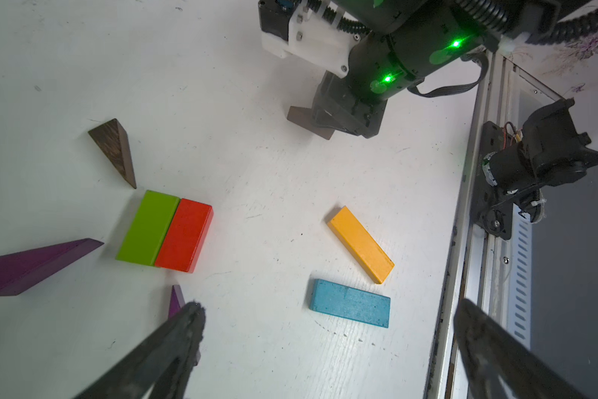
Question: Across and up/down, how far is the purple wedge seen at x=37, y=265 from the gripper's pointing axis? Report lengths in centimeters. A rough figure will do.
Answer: Left: 23 centimeters / down: 6 centimeters.

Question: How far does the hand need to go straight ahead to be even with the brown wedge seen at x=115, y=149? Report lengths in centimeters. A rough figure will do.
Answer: 17 centimeters.

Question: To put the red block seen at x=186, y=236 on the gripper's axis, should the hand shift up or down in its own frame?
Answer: Down.

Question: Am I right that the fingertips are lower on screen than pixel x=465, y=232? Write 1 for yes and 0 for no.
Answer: 1.

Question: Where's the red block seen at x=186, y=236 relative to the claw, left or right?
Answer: Left.

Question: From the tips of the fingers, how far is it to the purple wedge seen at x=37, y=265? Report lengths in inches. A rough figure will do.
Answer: 10 inches.

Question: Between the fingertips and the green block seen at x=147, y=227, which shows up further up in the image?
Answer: The green block seen at x=147, y=227.

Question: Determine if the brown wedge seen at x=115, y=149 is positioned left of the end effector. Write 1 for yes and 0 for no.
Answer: 1

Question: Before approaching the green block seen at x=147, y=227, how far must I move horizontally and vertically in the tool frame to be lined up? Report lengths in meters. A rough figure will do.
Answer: Left: 0.16 meters / down: 0.06 meters.

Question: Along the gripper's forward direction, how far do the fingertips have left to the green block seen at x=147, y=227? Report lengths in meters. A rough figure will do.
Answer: 0.12 meters.

